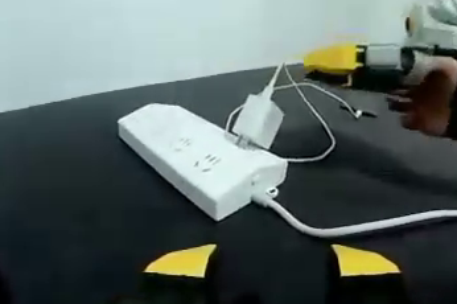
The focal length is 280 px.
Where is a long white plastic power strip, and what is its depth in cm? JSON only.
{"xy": [193, 156], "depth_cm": 26.8}
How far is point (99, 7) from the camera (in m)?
0.435
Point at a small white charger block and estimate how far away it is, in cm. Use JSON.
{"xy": [262, 120], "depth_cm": 28.1}
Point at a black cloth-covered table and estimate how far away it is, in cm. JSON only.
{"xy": [77, 202], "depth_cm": 21.7}
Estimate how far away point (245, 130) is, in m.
0.282
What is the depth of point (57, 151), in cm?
28.7
